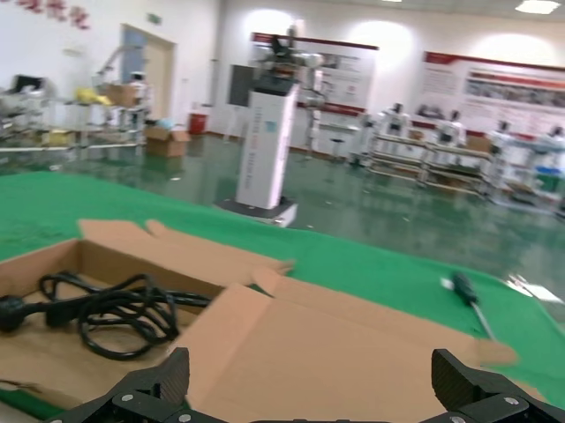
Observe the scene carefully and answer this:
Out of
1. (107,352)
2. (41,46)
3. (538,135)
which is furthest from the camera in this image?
(538,135)

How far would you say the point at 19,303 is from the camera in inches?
14.00

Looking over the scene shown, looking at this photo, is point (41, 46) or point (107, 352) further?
point (41, 46)

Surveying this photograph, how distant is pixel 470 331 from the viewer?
51.0 cm

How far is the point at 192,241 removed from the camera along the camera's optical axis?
2.159 ft

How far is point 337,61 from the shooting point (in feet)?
20.612

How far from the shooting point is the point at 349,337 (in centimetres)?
36.7

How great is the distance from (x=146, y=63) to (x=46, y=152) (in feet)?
8.086

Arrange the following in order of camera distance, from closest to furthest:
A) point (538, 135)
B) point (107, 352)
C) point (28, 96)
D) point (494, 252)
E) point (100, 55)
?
point (107, 352) → point (494, 252) → point (28, 96) → point (100, 55) → point (538, 135)

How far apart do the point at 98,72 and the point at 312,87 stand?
164.50 inches

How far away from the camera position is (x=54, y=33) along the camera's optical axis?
180.72 inches

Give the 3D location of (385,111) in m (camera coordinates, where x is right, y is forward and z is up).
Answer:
(1.790, 6.123, 1.817)

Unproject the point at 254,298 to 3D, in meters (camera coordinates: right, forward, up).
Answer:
(-0.034, 0.393, -0.096)

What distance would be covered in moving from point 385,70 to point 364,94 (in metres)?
0.547

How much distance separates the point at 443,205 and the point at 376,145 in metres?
1.788

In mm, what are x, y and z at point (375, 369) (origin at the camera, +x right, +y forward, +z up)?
(87, 330, -150)

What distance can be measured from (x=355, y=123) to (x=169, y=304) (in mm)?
6497

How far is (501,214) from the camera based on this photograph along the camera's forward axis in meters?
5.037

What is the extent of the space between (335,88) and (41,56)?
455.2cm

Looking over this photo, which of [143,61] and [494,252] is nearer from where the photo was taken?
[494,252]

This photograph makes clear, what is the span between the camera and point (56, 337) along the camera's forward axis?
361mm

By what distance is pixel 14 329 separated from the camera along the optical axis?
0.356 metres

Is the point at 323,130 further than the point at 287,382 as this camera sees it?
Yes
